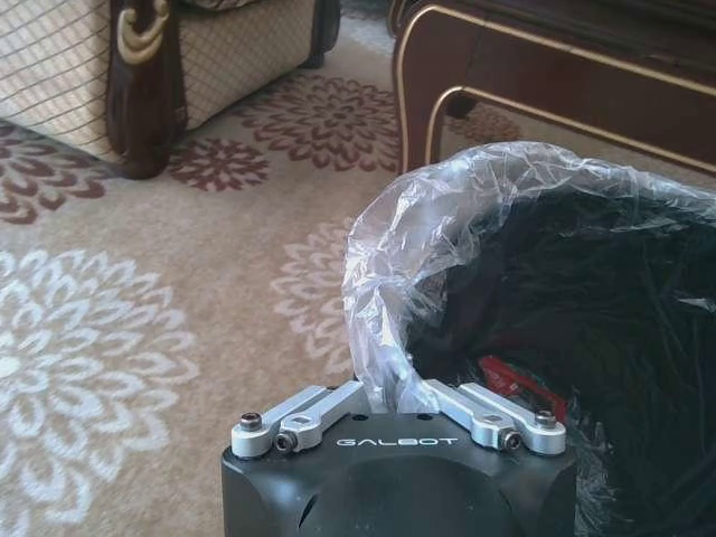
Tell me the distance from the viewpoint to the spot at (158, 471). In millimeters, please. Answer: 494
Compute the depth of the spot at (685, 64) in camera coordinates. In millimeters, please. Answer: 549
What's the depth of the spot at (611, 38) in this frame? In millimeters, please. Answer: 557
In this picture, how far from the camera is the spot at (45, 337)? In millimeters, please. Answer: 583
